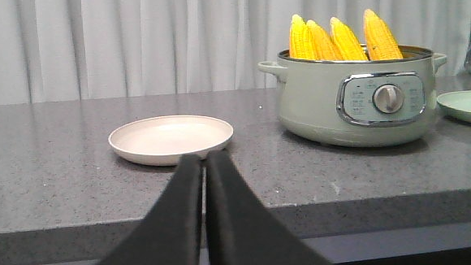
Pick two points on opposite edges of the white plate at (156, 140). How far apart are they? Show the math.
Actual size ≈ 18.7 cm
Edge pixels: (108, 140), (229, 140)
Size in the image = 229 - 108 = 121 px
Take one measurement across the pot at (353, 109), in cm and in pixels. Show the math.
Actual size ≈ 12.4 cm
Edge pixels: (352, 60), (355, 147)
Size in the image = sqrt((355 - 352)^2 + (147 - 60)^2) = 87 px
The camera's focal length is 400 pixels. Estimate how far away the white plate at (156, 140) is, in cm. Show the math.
Depth = focal length * actual size / size in the image = 400 * 18.7 / 121 = 61.8 cm
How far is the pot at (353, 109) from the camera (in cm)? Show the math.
Depth = focal length * actual size / size in the image = 400 * 12.4 / 87 = 57.0 cm
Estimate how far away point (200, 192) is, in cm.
10.1
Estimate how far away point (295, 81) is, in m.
0.620
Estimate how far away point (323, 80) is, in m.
0.582
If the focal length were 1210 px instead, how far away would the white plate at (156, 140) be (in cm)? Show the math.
Depth = focal length * actual size / size in the image = 1210 * 18.7 / 121 = 187.0 cm
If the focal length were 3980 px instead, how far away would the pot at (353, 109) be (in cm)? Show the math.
Depth = focal length * actual size / size in the image = 3980 * 12.4 / 87 = 567.3 cm
